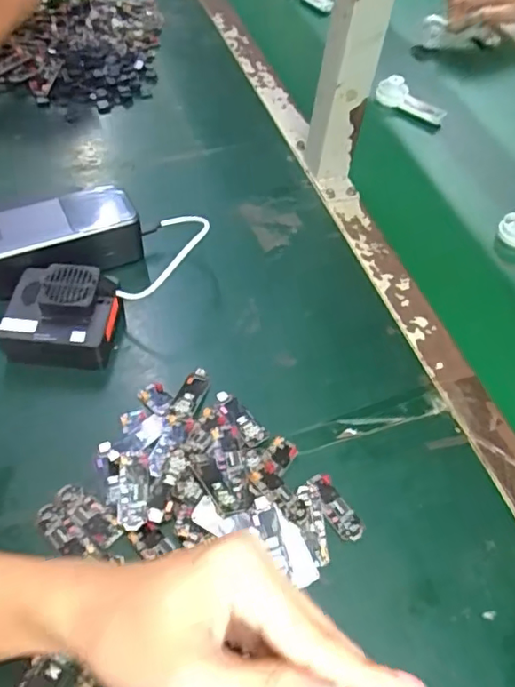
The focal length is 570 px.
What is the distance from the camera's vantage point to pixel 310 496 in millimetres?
386

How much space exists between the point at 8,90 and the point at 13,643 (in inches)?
24.06

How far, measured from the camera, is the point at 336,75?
502 millimetres

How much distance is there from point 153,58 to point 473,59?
488 millimetres

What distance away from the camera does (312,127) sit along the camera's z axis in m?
0.572

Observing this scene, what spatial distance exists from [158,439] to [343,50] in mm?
359

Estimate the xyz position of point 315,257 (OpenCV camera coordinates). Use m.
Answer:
(0.055, -0.081, 0.534)

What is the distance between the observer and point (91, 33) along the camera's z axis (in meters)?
0.708

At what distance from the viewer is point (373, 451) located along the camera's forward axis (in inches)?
16.52

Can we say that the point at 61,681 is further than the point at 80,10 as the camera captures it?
No

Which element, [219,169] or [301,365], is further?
[219,169]

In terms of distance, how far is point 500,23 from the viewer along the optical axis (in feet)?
2.556

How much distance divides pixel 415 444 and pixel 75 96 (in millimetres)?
543

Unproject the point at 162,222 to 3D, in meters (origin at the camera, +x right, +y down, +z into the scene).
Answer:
(-0.087, -0.110, 0.516)

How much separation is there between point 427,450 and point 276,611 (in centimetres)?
23.3

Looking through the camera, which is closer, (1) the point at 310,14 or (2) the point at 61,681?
(2) the point at 61,681

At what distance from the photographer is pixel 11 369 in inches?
17.55

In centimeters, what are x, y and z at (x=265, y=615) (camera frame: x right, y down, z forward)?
(0.3, 10.7, 22.2)

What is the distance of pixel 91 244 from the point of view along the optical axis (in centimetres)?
47.6

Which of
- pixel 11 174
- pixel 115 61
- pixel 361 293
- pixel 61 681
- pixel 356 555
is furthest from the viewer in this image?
pixel 115 61

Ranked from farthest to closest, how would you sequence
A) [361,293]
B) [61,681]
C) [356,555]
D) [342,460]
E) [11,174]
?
1. [11,174]
2. [361,293]
3. [342,460]
4. [356,555]
5. [61,681]

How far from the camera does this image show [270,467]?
15.64 inches

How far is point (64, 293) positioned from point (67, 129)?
0.960ft
